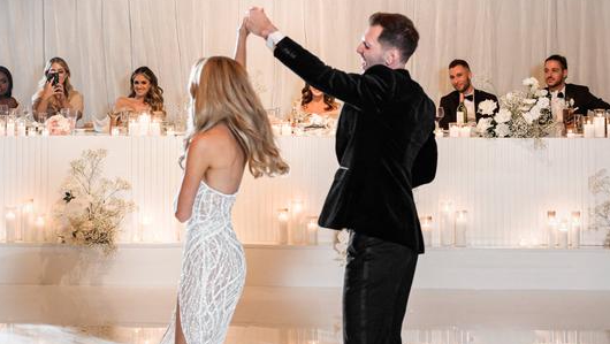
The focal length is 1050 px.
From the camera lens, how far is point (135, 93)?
877 cm

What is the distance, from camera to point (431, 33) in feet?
32.6

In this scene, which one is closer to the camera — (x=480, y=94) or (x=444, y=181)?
(x=444, y=181)

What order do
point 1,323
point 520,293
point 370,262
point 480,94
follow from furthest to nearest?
point 480,94 → point 520,293 → point 1,323 → point 370,262

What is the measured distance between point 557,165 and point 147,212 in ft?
8.85

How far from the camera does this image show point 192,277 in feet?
10.9

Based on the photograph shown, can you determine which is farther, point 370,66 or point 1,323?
point 1,323

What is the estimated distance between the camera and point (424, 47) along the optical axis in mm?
9905

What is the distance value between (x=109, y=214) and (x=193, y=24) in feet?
12.2

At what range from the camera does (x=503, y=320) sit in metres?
5.66

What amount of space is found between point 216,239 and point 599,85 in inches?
285

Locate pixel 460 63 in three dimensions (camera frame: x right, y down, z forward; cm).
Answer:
(127, -88, 862)

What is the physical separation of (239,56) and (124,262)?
3.60 m

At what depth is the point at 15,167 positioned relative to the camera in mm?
6962

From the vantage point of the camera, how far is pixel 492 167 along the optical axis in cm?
690

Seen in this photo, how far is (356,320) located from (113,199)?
13.0 ft

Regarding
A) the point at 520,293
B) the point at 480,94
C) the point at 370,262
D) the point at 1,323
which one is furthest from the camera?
the point at 480,94

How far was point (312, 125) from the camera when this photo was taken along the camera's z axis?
7168 millimetres

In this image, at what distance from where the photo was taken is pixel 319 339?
16.7ft

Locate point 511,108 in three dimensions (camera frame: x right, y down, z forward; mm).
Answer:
(1359, -416, 6964)

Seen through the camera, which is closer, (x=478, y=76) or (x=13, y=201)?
(x=13, y=201)

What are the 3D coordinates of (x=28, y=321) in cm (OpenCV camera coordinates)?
(-145, 78, 546)

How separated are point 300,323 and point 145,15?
5.37m
